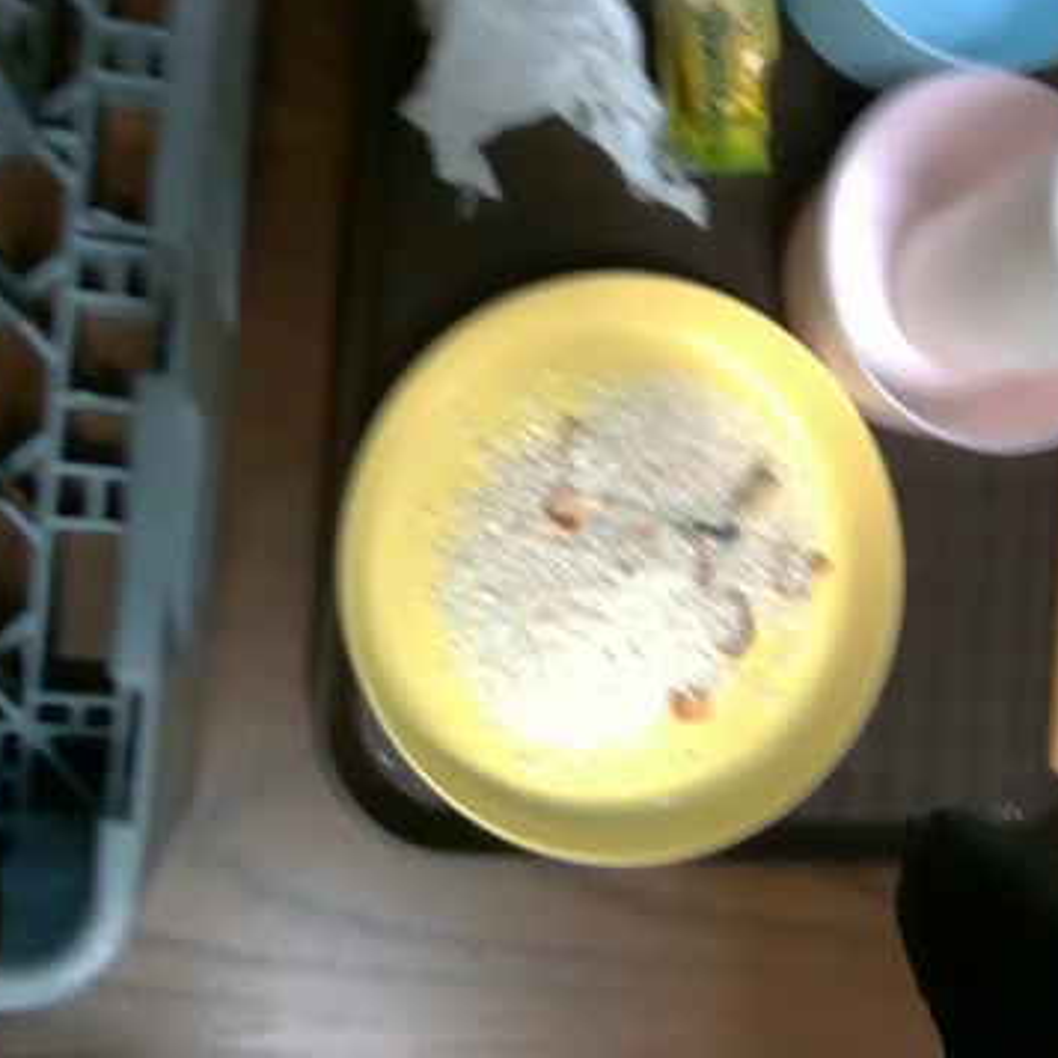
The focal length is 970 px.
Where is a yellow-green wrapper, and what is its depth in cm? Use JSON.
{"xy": [738, 52], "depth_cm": 31.9}
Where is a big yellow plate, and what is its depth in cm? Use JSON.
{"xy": [646, 806], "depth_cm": 32.0}
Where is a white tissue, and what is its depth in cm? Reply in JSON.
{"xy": [533, 46], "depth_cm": 29.7}
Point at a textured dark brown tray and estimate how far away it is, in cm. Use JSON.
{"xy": [1003, 735], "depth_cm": 34.7}
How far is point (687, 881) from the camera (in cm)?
32.8
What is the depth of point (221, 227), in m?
0.243
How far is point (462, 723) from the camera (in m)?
0.310
